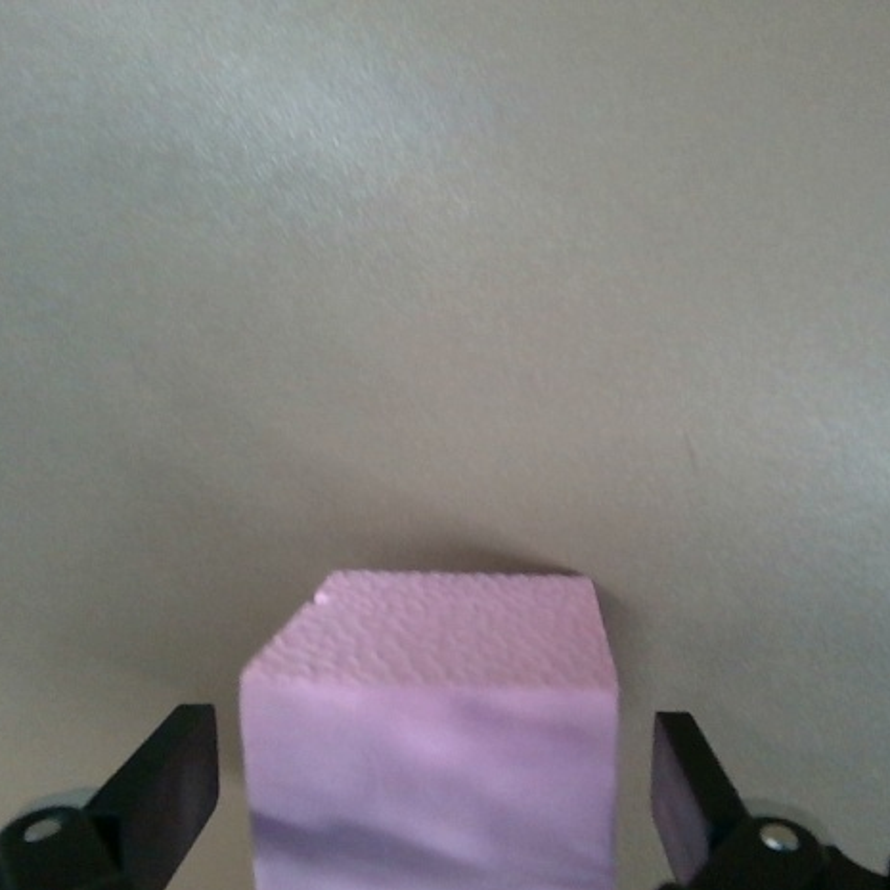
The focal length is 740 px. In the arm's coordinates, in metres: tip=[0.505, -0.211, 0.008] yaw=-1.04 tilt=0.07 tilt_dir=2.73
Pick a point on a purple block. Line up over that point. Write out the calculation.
Purple block: at (431, 712)
Going straight down, the gripper lands at: (436, 748)
Gap right in the image ≈ 0.006 m
Gap up in the image ≈ 0.032 m
Image right, in the arm's axes = (cos(yaw), sin(yaw)) = (cos(-1.04), sin(-1.04)) = (0.506, -0.862)
Image up, in the arm's axes = (-sin(yaw), cos(yaw)) = (0.862, 0.506)
Move = gap right * image right + gap up * image up = 0.006 * (0.506, -0.862) + 0.032 * (0.862, 0.506) = (0.031, 0.011) m
New position = tip + move = (0.505, -0.211) + (0.031, 0.011) = (0.536, -0.200) m
Distance to move = sqrt(0.031^2 + 0.011^2) = 0.033 m
Lined up already (within 0.02 m)? 0.033 >= 0.02, so no
